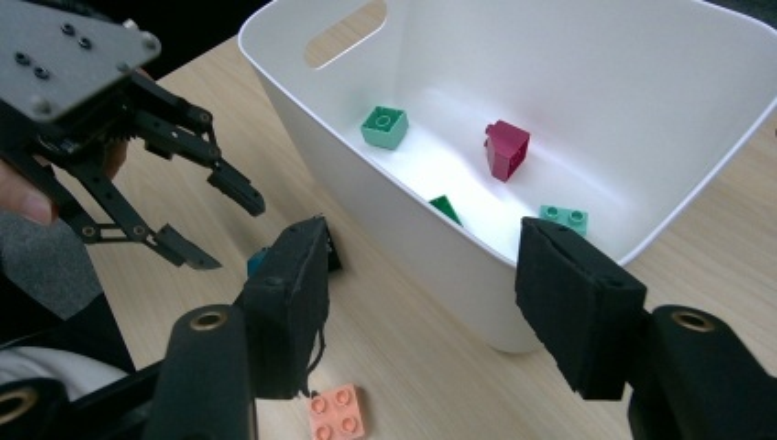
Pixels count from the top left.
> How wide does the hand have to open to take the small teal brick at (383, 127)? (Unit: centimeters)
3.7cm
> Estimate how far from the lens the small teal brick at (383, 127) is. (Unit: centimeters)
36.0cm
